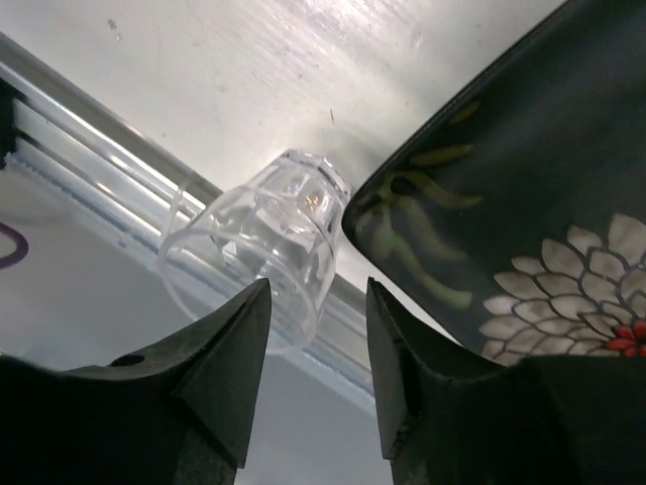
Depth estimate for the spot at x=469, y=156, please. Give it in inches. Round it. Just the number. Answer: 6
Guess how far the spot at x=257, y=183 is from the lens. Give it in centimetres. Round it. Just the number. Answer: 18
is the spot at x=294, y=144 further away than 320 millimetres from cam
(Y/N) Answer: N
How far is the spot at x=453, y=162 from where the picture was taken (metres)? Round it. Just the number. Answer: 0.14
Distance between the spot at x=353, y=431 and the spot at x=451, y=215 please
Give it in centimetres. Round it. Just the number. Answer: 25
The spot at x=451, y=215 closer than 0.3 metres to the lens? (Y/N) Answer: Y
